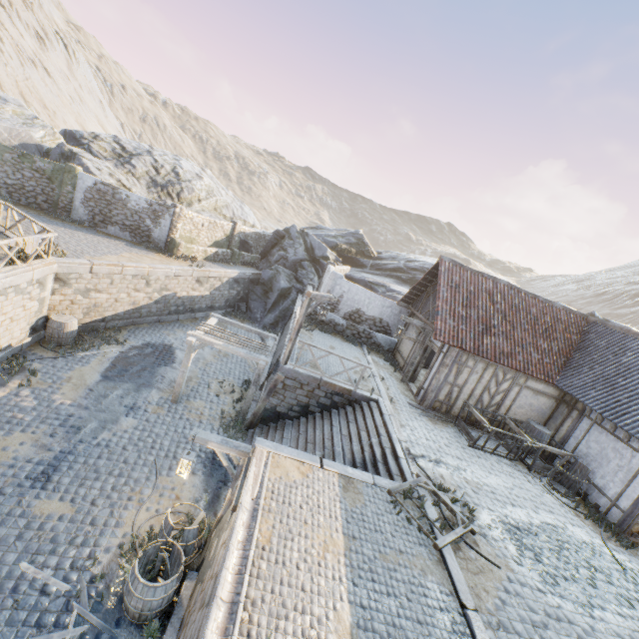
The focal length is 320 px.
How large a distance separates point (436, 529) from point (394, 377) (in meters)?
8.62

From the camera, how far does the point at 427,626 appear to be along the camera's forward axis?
515cm

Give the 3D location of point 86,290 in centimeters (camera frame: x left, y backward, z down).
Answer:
(1058, -1450, -134)

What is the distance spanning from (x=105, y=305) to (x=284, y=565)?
596 inches

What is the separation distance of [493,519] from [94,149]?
33516mm

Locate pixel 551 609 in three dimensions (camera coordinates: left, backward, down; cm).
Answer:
(-459, -632, 574)

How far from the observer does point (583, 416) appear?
12.1m

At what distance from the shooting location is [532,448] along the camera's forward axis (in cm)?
1251

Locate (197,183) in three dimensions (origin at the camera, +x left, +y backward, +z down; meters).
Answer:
(11.42, -29.84, -12.73)

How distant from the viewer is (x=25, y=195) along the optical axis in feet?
62.5

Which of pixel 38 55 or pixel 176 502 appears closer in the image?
pixel 176 502

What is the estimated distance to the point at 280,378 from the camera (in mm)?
11961

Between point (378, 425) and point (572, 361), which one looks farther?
point (572, 361)

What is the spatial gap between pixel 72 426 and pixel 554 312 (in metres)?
19.6

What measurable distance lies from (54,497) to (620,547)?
1549 centimetres

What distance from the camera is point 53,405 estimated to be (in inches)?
414

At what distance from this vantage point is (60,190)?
19281 millimetres

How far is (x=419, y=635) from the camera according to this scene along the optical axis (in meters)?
4.98

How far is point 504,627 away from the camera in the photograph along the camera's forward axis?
18.4 feet

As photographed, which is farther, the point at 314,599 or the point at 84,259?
the point at 84,259

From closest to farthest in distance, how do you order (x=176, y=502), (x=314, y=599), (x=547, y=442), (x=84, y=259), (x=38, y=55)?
(x=314, y=599) < (x=176, y=502) < (x=547, y=442) < (x=84, y=259) < (x=38, y=55)

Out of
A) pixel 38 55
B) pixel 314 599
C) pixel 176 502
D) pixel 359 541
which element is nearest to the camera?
pixel 314 599

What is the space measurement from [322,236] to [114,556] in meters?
29.0
